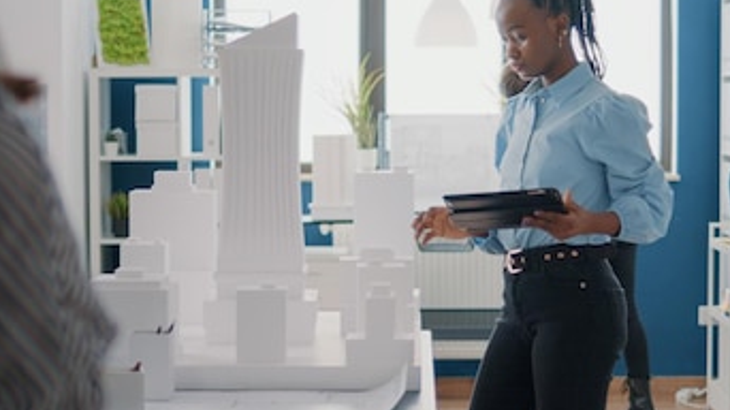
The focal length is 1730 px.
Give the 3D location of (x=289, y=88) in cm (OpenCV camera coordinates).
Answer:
(-14, -22, 332)

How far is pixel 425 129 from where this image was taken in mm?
7606

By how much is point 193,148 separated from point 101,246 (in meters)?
0.67

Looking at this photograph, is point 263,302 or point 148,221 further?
point 148,221

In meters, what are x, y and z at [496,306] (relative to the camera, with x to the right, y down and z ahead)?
(0.58, 0.45, 7.64)

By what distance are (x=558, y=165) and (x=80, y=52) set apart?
418 cm

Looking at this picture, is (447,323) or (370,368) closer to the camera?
(370,368)

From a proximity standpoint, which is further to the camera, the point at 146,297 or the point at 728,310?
the point at 728,310

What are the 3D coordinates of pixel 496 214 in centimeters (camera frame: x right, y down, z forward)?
(24, 2, 320)

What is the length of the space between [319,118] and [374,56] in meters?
0.38

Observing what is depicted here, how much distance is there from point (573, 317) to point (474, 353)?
4.38m

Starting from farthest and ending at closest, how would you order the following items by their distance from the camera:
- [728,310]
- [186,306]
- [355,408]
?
[728,310] > [186,306] > [355,408]

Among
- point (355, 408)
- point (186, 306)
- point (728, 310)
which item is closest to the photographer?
point (355, 408)

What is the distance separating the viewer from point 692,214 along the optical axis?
25.2ft

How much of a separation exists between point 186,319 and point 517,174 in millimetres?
732

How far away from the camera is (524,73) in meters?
3.43

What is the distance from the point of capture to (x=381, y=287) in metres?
3.05

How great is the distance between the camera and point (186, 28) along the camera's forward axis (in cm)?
732

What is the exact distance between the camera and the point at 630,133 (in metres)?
3.34

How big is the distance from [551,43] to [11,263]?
239cm

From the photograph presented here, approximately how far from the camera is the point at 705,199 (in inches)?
303

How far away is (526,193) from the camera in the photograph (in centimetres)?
318

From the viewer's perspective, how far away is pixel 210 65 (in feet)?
24.1
